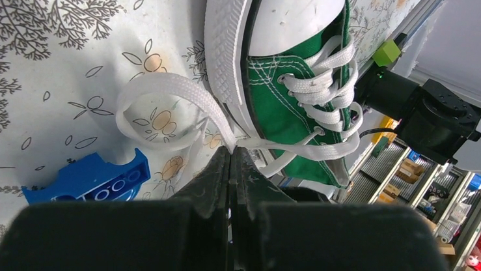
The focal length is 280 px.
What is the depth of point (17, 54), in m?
0.092
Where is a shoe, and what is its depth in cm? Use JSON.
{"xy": [282, 68], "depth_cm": 14.6}
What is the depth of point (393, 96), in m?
0.401
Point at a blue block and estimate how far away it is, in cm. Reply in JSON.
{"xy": [92, 180], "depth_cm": 12.1}
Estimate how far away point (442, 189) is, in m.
3.368
